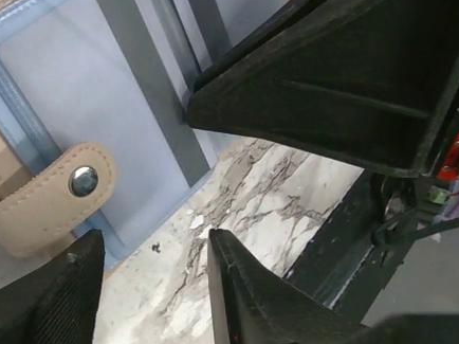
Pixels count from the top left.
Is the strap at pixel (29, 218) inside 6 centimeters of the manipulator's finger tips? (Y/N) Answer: Y.
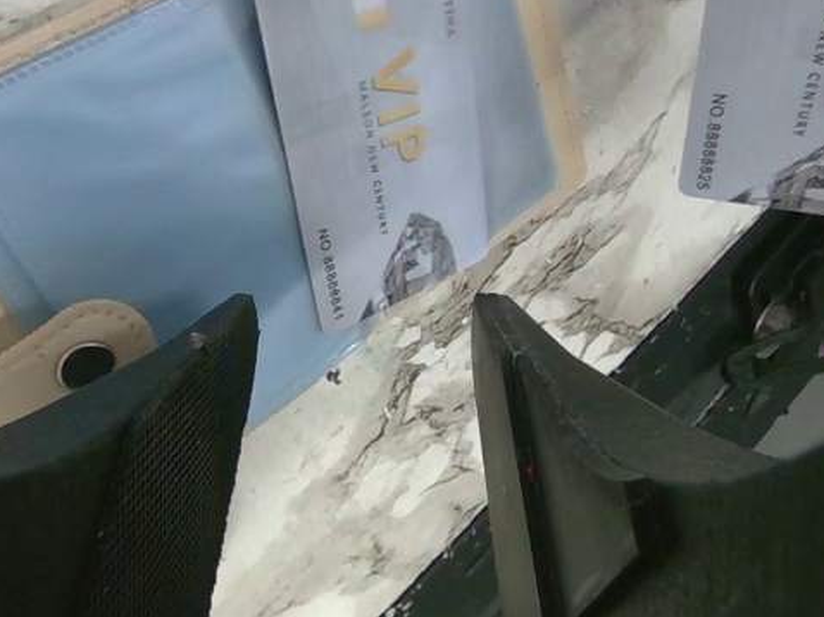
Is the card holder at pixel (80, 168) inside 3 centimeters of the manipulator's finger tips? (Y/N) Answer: N.
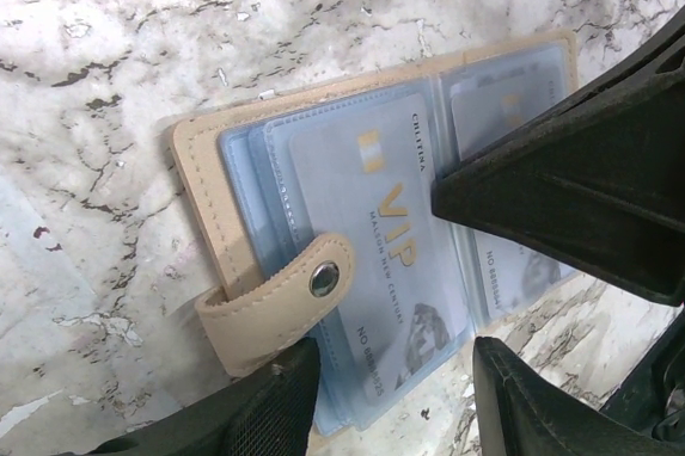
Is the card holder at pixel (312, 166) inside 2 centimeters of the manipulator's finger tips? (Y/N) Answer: N.
